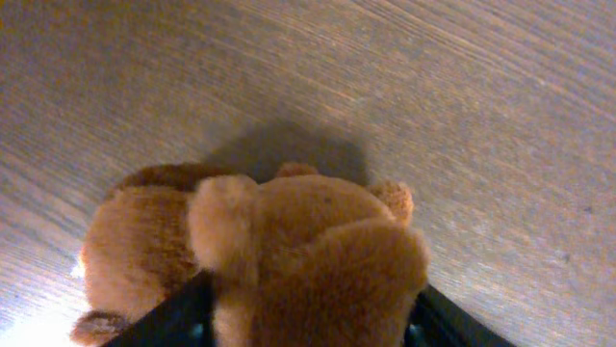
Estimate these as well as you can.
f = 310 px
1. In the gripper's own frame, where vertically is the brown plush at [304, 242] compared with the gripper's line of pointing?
2.1 cm up.
